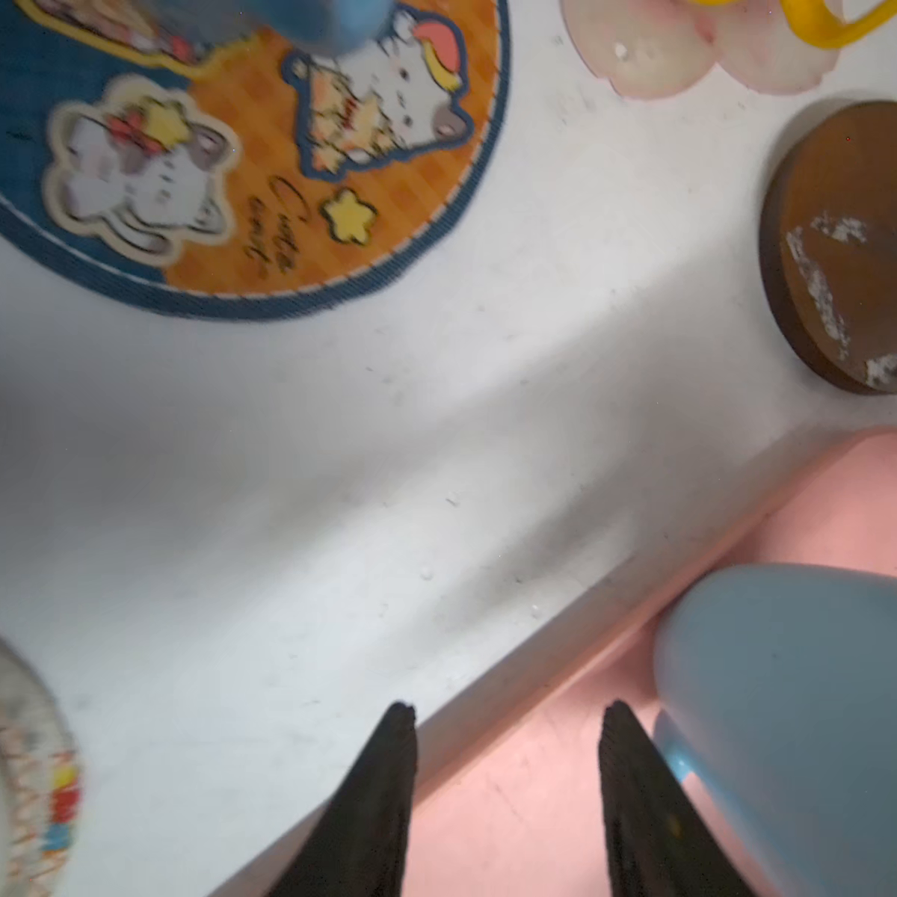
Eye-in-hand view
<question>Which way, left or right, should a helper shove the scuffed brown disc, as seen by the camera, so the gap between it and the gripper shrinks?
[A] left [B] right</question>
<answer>A</answer>
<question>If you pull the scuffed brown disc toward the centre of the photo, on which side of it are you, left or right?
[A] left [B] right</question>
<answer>A</answer>
